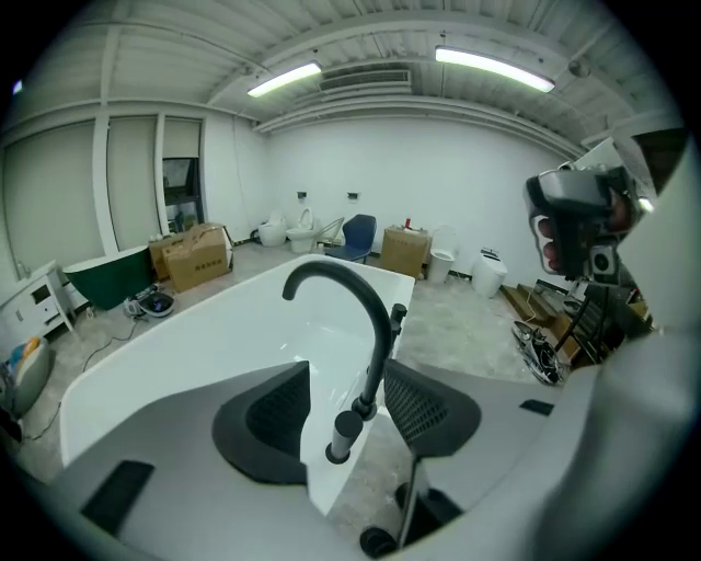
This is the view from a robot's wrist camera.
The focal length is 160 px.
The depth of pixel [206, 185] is 2.2 metres.
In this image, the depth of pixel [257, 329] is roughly 0.8 metres.
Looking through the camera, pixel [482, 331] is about 1.3 metres away.
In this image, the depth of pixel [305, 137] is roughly 2.6 metres.
